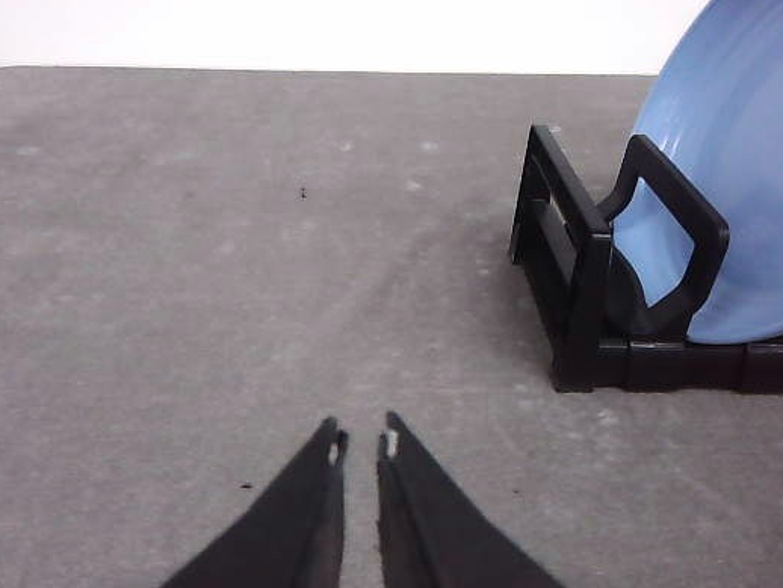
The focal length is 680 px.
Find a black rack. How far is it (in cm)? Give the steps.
Pixel: (609, 340)
Edge pixels: (667, 388), (669, 160)
Apparent size = √((669 − 667)² + (388 − 160)²) = 228 px
Actual size ≈ 10.6 cm
Depth = focal length × actual size ÷ apparent size = 680 × 10.6 ÷ 228 = 31.6 cm
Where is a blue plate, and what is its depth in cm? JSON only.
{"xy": [733, 108], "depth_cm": 35.8}
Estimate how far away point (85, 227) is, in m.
0.43
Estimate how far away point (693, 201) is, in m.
0.30
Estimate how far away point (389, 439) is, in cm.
12.2
